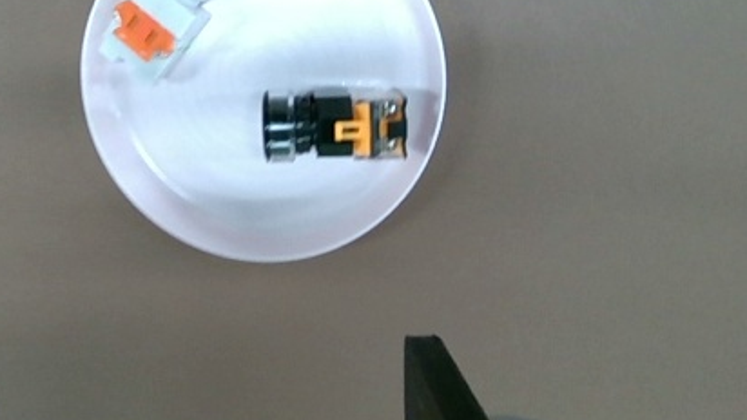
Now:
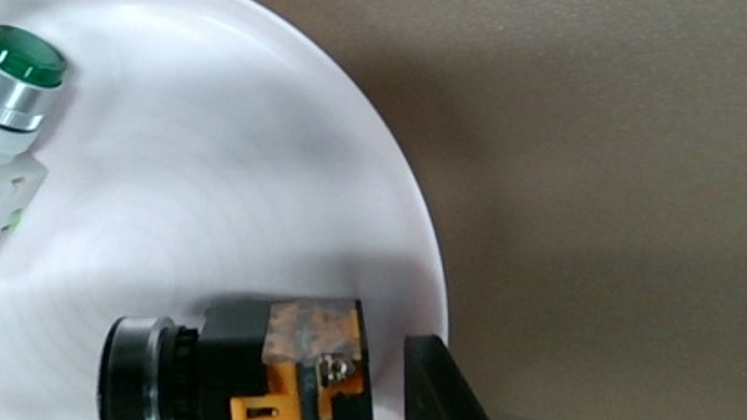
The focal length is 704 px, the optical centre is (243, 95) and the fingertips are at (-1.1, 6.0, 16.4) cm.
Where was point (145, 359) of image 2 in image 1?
[287, 108]
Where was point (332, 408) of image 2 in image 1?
[387, 128]
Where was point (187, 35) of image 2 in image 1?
out of view
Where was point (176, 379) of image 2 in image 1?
[303, 118]
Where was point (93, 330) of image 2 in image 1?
[233, 110]
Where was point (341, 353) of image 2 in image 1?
[392, 100]
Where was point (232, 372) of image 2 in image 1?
[335, 110]
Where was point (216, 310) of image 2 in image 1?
[316, 92]
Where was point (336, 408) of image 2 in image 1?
[388, 128]
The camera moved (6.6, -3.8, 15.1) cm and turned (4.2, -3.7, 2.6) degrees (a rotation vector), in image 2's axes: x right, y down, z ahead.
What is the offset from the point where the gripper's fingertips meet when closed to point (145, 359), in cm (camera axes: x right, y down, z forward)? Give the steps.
Same point in image 1: (287, 108)
Lens distortion: small
Without the rotation = (287, 108) rotated by (-4.2, 3.7, -2.6) degrees = (335, 157)
Parallax in y = 157 - 359 = -202 px
Pixels from centre = 157 - 95 = 62 px
Depth = (focal length * move down - pixels from centre * move ahead) / parallax = (704 * (-3.8) - 62 * 15.1) / (-202) = (-2675.2 - 936.2) / (-202) = -3611.4 / (-202) = 17.9 cm
Right of the camera = (x - centre x) * depth / focal length = (145 - 243) * 17.9 / 704 = -2.5 cm
Down from the camera = (y - centre y) * depth / focal length = (359 - 95) * 17.9 / 704 = 6.7 cm
From the fingertips = (right, down, depth) - fingertips = (-2.5, 6.7, 17.9) - (-1.1, 6.0, 16.4) = (-1.4, 0.7, 1.5) cm
Between the fingers? maybe
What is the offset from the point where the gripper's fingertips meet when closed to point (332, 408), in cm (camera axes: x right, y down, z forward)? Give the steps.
Same point in image 1: (387, 128)
Lens distortion: small
Without the rotation = (387, 128) rotated by (-4.2, 3.7, -2.6) degrees = (439, 173)
Parallax in y = 173 - 408 = -235 px
Pixels from centre = 173 - 95 = 78 px
Depth = (focal length * move down - pixels from centre * move ahead) / parallax = (704 * (-3.8) - 78 * 15.1) / (-235) = (-2675.2 - 1177.8) / (-235) = -3853 / (-235) = 16.4 cm
Right of the camera = (x - centre x) * depth / focal length = (332 - 243) * 16.4 / 704 = 2.1 cm
Down from the camera = (y - centre y) * depth / focal length = (408 - 95) * 16.4 / 704 = 7.3 cm
From the fingertips = (right, down, depth) - fingertips = (2.1, 7.3, 16.4) - (-1.1, 6.0, 16.4) = (3.2, 1.3, 0.0) cm
Between the fingers? maybe
